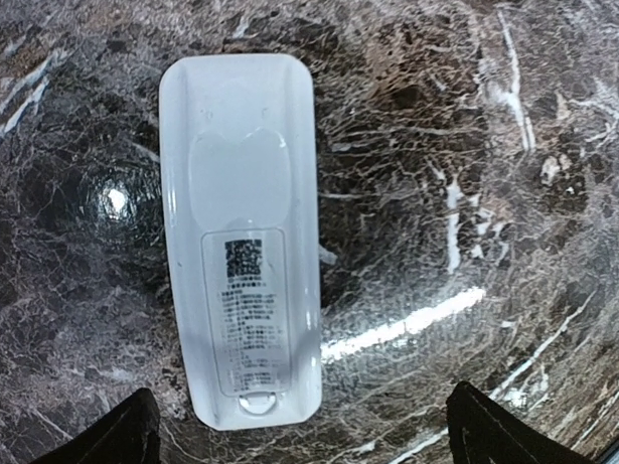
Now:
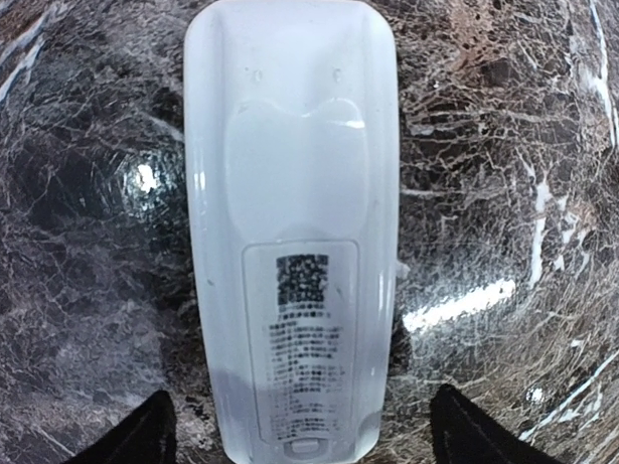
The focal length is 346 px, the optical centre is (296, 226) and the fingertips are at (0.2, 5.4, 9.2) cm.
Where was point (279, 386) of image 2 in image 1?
[231, 342]
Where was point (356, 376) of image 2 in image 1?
[291, 336]
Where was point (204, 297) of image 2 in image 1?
[175, 275]
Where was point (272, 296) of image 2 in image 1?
[223, 270]
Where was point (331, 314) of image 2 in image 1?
[266, 284]
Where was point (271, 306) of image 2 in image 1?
[222, 278]
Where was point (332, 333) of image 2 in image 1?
[268, 299]
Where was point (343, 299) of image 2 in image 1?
[274, 272]
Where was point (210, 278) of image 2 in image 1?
[179, 261]
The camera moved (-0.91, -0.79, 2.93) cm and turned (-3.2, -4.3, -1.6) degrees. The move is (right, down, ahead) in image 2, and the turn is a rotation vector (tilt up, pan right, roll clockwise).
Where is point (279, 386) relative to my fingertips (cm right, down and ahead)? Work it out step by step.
Same point in image 1: (231, 342)
Lens distortion: large, but it has little effect on this depth
Corrected for the turn = (231, 342) rotated by (3.2, 4.3, 1.6) degrees = (256, 318)
Shift in y = 318 - 386 = -68 px
Pixels from centre = 318 - 226 = 92 px
Depth = (focal length * move down - pixels from centre * move ahead) / shift = (346 * (-0.79) - 92 * 2.93) / (-68) = (-273.34 - 269.56) / (-68) = -542.9 / (-68) = 8.0 cm
Right of the camera ≈ -0.4 cm
Down from the camera ≈ 4.0 cm
From the fingertips = (right, down, depth) - fingertips = (-0.4, 4.0, 8.0) - (0.2, 5.4, 9.2) = (-0.6, -1.4, -1.2) cm
Would closing now pinch that exact spot? no
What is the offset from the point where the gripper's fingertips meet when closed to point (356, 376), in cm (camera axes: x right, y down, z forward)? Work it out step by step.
Same point in image 1: (291, 336)
Lens distortion: too large to triangulate
Depth ≈ 8.1 cm
Right of the camera ≈ 1.5 cm
Down from the camera ≈ 3.8 cm
From the fingertips = (right, down, depth) - fingertips = (1.5, 3.8, 8.1) - (0.2, 5.4, 9.2) = (1.3, -1.6, -1.1) cm
Would closing now pinch that exact spot? no
